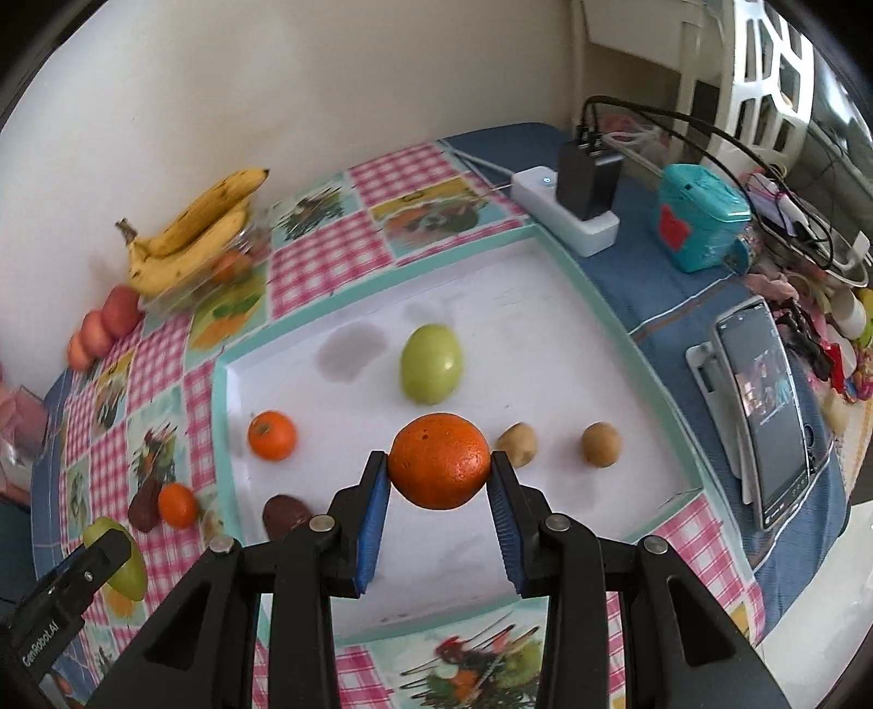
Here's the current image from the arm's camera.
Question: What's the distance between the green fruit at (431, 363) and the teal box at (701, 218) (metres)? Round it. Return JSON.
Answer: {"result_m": 0.25}

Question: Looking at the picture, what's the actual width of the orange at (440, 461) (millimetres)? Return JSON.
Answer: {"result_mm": 34}

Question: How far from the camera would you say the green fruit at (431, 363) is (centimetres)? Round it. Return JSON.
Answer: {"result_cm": 19}

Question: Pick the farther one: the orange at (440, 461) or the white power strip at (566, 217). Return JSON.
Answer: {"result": "white power strip"}

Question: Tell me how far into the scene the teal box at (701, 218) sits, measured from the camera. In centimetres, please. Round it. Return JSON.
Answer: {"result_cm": 19}

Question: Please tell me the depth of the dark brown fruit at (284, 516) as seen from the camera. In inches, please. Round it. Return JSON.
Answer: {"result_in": 7}

